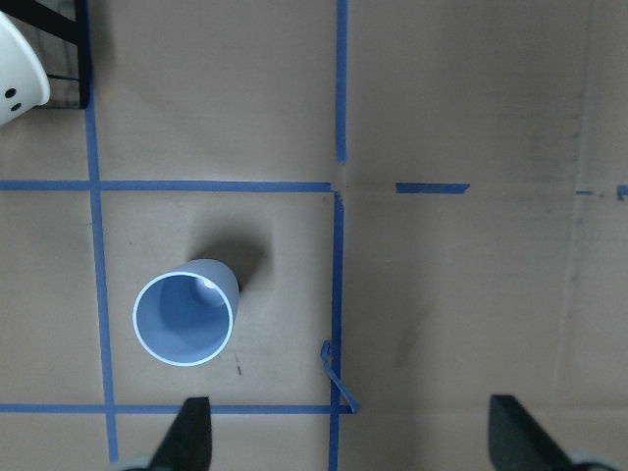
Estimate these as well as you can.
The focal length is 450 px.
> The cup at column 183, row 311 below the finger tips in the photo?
No.
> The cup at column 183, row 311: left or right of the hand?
Aligning the TCP with the cup at column 183, row 311 requires a shift to the left.
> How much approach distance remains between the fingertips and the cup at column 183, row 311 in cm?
Moving straight along its axis, the tool tip reaches the level of the cup at column 183, row 311 after 27.4 centimetres.
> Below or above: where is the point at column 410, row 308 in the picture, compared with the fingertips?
In the picture, the point at column 410, row 308 is above the fingertips.
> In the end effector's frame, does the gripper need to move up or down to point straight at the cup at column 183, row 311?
In the gripper's frame, pointing straight at the cup at column 183, row 311 requires the gripper to move down.
